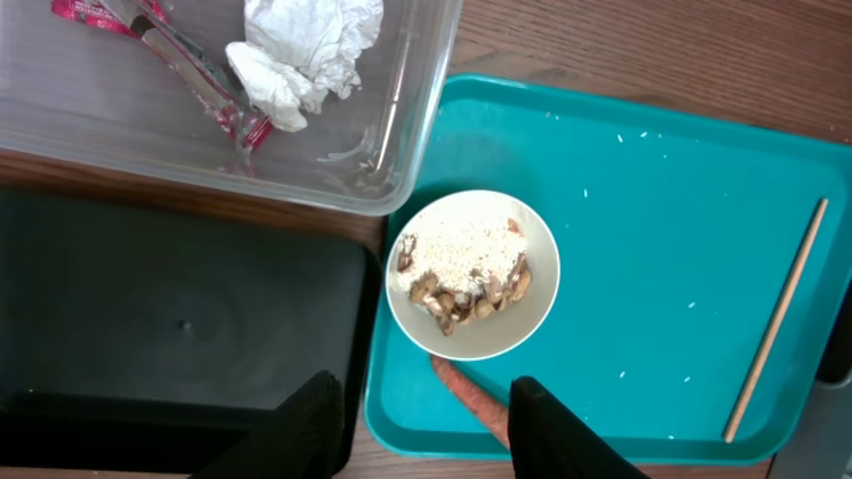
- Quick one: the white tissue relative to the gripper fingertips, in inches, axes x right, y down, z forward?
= (-2.7, -6.0, 6.1)
